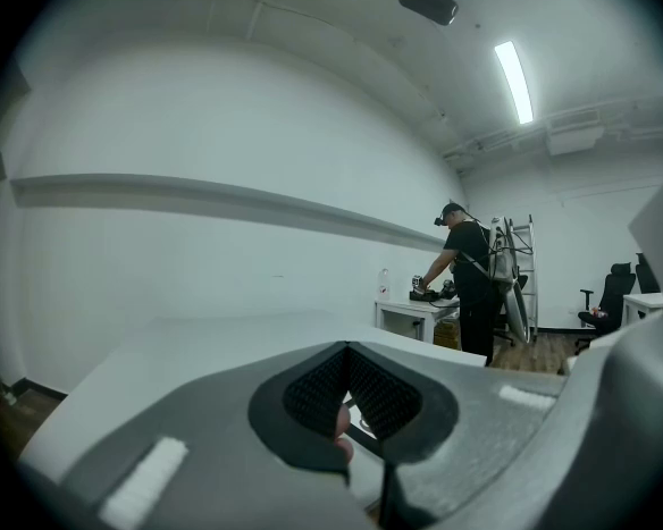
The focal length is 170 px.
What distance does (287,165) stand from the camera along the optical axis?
99.5cm

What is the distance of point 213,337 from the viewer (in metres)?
0.59

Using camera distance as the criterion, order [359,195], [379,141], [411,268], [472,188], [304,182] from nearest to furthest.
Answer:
[304,182] → [359,195] → [379,141] → [411,268] → [472,188]

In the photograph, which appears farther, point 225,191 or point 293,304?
point 293,304

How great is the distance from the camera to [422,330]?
5.816 ft

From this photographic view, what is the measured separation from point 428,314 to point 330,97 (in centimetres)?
200.3

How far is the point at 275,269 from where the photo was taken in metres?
1.06

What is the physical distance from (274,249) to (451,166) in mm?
3370

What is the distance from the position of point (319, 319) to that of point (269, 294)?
13.89 inches

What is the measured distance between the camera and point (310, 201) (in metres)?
1.06

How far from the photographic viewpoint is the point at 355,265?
1383mm

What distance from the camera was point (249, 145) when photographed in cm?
86.8

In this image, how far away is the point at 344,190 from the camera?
1214mm

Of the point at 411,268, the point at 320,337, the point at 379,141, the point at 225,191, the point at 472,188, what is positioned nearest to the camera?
the point at 320,337

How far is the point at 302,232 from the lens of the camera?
115.9 cm

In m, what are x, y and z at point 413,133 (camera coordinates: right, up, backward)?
(1.118, 1.828, -1.834)

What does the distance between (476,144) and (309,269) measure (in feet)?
9.48

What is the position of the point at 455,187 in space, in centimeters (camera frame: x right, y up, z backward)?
(219.7, 136.6, -242.4)

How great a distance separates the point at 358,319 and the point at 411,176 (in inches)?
65.27

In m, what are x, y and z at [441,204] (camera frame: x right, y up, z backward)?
(1.535, 0.842, -2.046)

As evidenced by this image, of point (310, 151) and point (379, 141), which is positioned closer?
point (310, 151)

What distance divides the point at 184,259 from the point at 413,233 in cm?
195.7

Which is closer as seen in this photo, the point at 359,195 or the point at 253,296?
the point at 253,296
